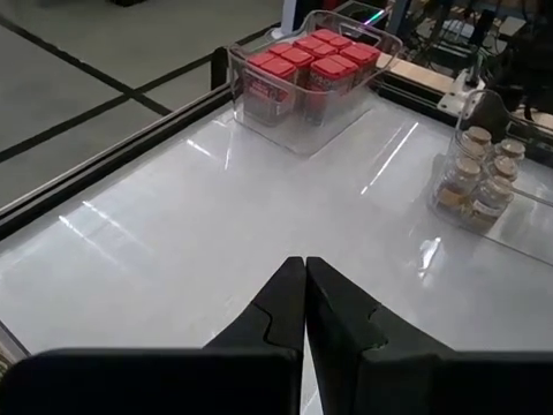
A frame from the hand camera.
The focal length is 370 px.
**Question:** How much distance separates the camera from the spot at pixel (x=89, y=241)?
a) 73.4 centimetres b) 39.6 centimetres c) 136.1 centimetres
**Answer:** b

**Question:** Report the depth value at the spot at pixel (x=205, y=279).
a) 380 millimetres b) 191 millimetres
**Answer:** a

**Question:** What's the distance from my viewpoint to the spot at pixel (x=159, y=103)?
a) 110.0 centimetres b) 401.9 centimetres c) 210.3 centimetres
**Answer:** c

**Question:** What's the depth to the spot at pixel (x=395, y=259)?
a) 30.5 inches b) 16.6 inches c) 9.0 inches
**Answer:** b

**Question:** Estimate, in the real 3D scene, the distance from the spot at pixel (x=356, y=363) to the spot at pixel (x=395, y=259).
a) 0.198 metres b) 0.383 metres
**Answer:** b

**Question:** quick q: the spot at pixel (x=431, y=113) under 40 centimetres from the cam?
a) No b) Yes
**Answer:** a

